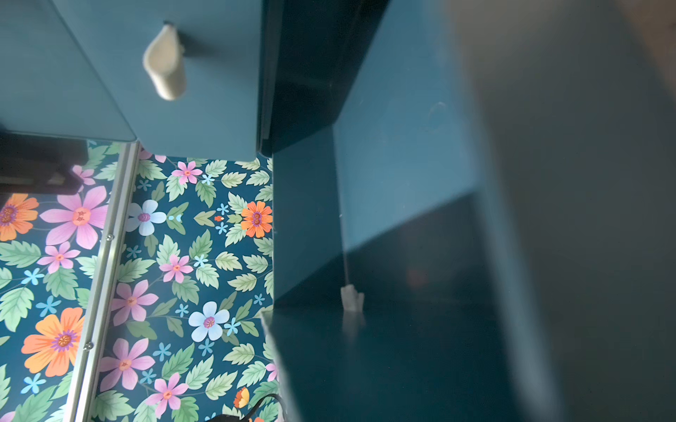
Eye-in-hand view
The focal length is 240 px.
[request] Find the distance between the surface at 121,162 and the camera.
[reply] Around 59.8 centimetres.
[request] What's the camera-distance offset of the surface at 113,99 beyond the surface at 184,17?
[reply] Around 3.4 centimetres.
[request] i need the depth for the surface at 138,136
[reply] Around 15.0 centimetres.
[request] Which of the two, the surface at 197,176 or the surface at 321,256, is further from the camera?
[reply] The surface at 197,176.
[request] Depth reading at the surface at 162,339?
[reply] Around 56.0 centimetres.
